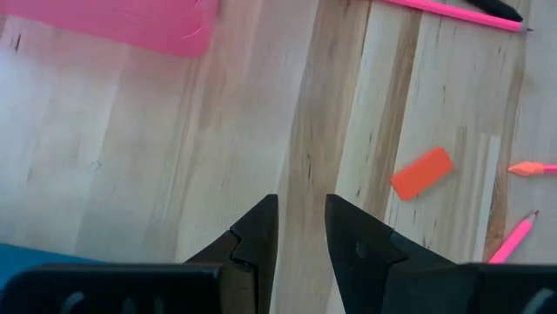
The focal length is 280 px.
From the fingertips, the nearer of the red-orange eraser and the pink pencil at (519, 234) is the red-orange eraser.
